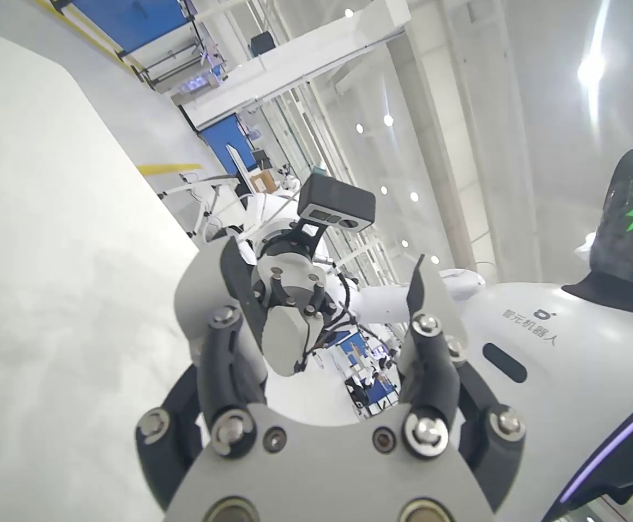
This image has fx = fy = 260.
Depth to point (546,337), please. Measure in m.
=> around 0.302 meters
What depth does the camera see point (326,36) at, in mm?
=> around 3685 millimeters
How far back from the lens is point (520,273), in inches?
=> around 158.8 inches
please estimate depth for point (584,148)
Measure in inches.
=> around 92.4 inches
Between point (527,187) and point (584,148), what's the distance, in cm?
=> around 85.8 centimeters
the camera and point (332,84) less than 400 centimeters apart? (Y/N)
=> N
